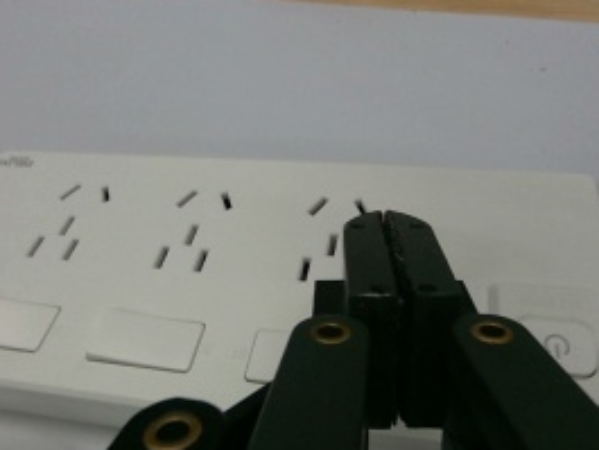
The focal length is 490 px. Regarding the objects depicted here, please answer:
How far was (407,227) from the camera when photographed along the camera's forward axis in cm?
9.4

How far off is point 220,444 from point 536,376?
3.9 centimetres

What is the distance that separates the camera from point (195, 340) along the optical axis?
130 millimetres

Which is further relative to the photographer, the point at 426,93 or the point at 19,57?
the point at 19,57

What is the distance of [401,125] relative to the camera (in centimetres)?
20.5

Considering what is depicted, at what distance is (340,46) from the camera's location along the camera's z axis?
0.250m

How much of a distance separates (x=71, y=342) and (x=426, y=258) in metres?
0.101

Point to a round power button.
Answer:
[557, 347]

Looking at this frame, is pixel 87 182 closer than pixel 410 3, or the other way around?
pixel 87 182

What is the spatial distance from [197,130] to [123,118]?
1.62 inches

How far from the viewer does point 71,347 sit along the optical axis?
0.136 metres

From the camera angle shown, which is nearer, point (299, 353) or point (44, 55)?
point (299, 353)

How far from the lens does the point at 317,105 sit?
223mm

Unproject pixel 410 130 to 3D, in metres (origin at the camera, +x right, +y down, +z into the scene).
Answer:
(0.047, -0.040, 0.203)

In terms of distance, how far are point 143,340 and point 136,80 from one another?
6.68 inches

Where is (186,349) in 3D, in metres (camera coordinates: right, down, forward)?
(-0.028, 0.032, 0.128)

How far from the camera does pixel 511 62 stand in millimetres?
221

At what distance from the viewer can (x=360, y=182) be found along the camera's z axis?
0.512 feet

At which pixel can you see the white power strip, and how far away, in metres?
(145,279), 0.146 metres
